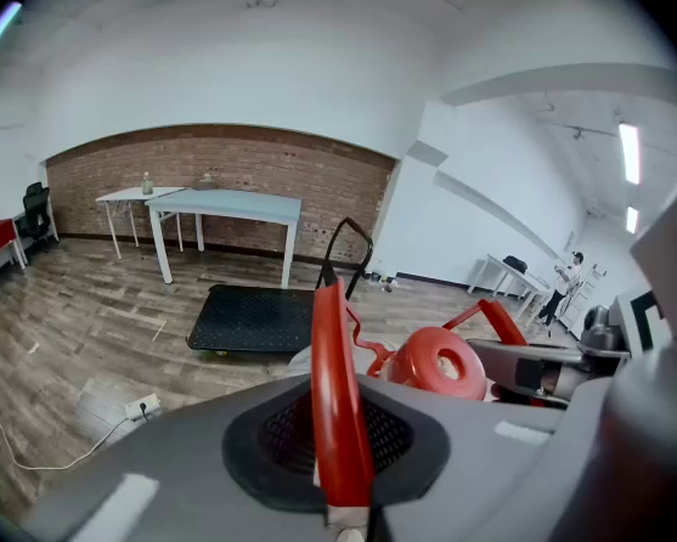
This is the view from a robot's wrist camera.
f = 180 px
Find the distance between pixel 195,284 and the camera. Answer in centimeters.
Maybe 151.4 cm.

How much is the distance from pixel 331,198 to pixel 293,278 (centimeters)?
Just about 98.2 cm.

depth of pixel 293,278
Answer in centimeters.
197.7 cm or so.

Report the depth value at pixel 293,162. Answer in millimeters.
Depth: 1727 mm.

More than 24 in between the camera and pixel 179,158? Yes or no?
Yes.

